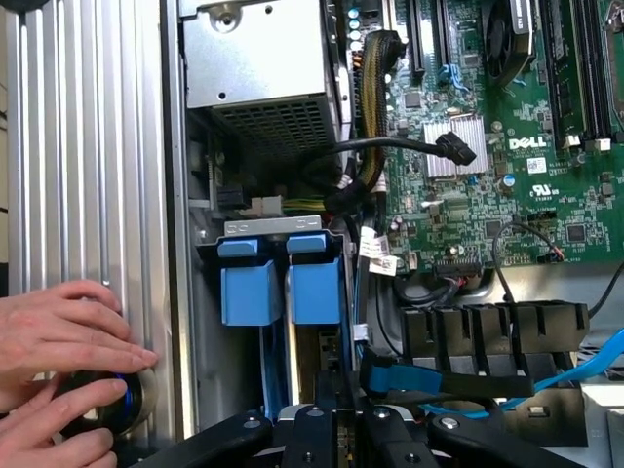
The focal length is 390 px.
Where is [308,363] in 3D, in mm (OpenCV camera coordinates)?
(-1, 57, 176)

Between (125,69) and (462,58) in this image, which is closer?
(462,58)

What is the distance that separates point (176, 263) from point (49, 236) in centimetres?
28.6

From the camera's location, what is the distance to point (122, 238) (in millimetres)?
362

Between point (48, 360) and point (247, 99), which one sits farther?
point (48, 360)

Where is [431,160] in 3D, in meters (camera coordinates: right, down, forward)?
(0.093, -0.060, 0.296)

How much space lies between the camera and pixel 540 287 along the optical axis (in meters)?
0.303

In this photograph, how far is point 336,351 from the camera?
174 millimetres

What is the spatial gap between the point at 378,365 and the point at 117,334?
26.5 cm

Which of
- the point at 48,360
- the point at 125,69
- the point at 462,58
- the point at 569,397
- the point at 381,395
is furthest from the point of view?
the point at 125,69

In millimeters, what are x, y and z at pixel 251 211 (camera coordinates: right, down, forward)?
(-35, -16, 226)

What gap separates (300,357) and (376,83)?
6.41 inches

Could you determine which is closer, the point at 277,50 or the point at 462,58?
the point at 277,50

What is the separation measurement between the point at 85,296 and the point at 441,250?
0.964ft

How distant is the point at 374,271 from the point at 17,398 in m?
0.282

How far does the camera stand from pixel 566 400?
0.206 m

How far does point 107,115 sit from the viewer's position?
0.372 m

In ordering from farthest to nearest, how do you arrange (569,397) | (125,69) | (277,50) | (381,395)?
(125,69) → (569,397) → (277,50) → (381,395)

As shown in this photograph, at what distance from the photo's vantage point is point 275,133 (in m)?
0.211

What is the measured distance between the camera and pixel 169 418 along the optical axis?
1.127 feet

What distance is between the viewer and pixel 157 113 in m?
0.366

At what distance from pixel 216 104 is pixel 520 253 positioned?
245mm

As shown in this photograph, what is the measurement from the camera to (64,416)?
261mm
